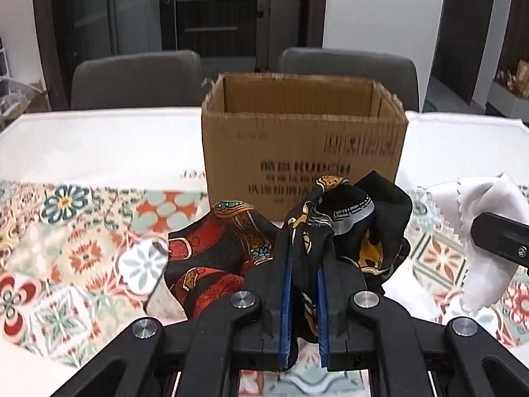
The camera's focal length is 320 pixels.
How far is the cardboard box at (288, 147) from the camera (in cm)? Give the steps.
Real size ≈ 22.2 cm
Opposite edges: (203, 147), (402, 147)
Size in pixels = 402 - 203 = 199 px
Distance = focal length * real size / size in pixels = 320 * 22.2 / 199 = 35.7 cm
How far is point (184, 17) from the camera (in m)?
3.00
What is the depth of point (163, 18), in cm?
136.1
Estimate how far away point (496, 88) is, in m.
2.31
